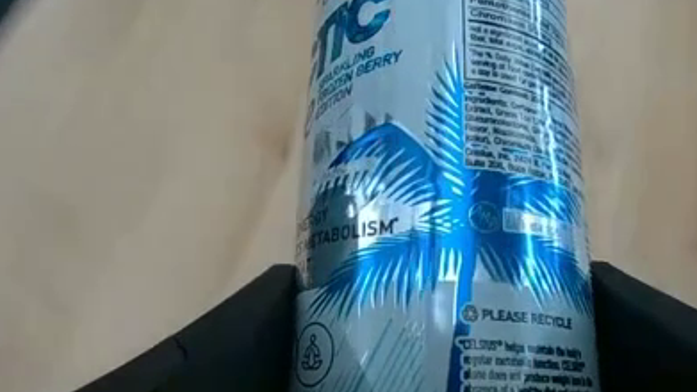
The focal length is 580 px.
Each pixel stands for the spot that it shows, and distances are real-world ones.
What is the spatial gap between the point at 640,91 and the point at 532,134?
194mm

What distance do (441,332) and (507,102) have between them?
0.038m

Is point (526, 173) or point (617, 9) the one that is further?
point (617, 9)

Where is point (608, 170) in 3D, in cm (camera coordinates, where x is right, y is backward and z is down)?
(11.0, -23.6, -1.1)

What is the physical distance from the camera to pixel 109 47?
26.6cm

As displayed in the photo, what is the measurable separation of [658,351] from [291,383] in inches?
2.08

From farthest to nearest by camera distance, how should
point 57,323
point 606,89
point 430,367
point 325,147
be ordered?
point 606,89 > point 57,323 > point 325,147 > point 430,367

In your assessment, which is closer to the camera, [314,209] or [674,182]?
[314,209]

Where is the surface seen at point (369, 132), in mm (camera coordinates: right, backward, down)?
(4, -92, -10)

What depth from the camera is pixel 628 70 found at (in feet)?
0.841

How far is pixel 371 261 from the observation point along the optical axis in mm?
84

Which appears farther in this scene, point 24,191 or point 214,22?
point 214,22

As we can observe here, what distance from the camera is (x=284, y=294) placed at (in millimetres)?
92

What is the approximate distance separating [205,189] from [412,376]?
0.570 feet

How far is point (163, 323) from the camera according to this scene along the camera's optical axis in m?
0.214

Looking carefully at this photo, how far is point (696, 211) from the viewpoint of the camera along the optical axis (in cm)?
22.7

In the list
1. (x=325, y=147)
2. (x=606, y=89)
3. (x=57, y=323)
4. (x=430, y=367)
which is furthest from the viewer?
(x=606, y=89)

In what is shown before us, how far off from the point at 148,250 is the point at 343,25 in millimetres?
152

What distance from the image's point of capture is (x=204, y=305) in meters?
0.216

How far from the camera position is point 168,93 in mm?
255

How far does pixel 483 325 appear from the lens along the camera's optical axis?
3.07 inches

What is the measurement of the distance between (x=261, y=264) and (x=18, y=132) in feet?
0.389

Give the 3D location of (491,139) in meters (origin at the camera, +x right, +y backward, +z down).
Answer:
(0.022, -0.088, -0.009)
